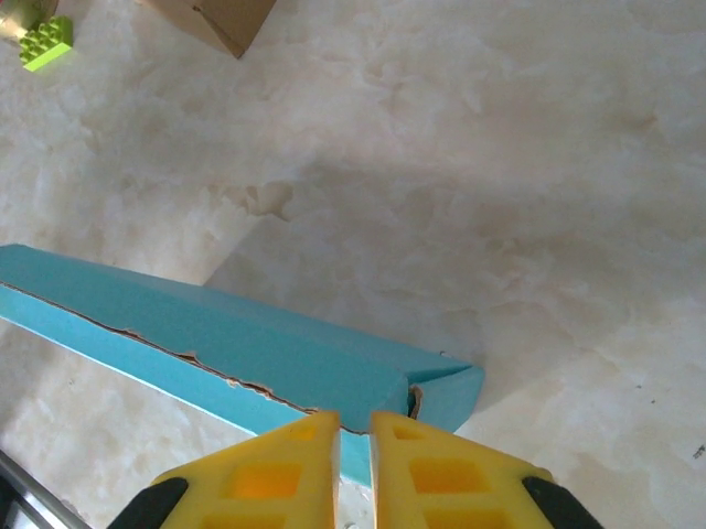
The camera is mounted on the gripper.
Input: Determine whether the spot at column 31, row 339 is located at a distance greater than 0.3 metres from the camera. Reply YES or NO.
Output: YES.
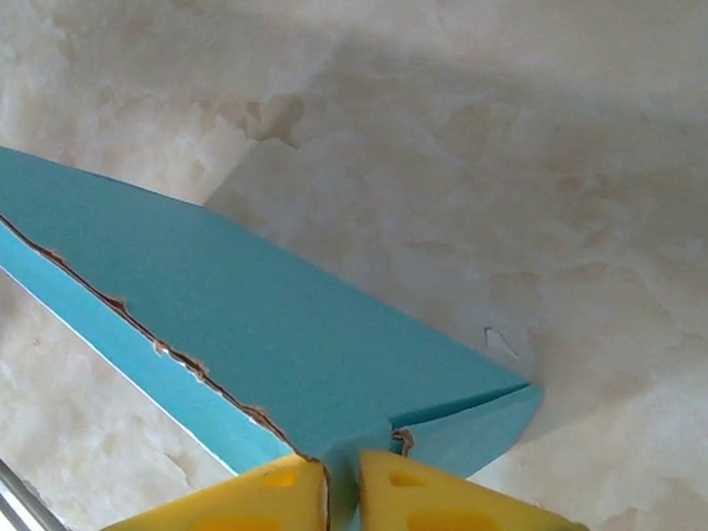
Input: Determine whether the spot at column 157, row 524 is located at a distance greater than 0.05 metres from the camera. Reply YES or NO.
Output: YES.
